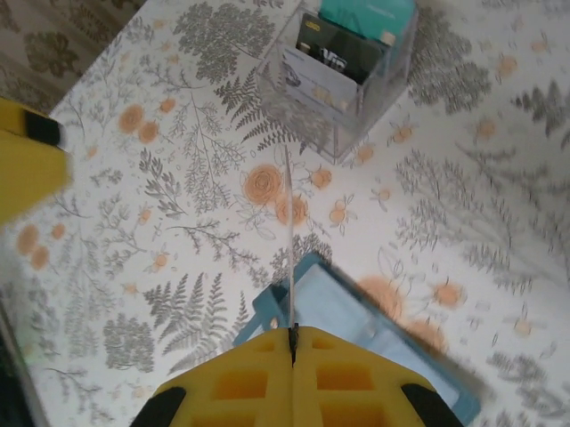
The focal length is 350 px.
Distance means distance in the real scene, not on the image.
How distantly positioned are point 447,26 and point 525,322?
0.254 meters

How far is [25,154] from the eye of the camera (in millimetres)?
123

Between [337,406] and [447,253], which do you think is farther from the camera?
[447,253]

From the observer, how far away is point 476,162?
10.53 inches

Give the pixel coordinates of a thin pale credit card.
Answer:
(289, 240)

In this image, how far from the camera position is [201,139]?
0.377 m

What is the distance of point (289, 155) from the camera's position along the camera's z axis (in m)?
0.330

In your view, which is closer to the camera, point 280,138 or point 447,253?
point 447,253

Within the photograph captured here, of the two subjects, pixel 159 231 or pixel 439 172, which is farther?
pixel 159 231

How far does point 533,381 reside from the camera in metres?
0.218

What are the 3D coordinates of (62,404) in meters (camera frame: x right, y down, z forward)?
(-0.225, 0.191, 0.344)

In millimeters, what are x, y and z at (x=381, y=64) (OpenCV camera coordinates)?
(71, -113, 262)

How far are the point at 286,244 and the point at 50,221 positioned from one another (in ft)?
1.052

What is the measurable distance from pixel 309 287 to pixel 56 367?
11.49 inches

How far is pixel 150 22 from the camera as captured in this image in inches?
18.57

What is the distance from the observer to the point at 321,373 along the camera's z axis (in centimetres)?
7.0

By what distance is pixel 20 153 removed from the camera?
0.121 metres

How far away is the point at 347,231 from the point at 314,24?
0.583 feet
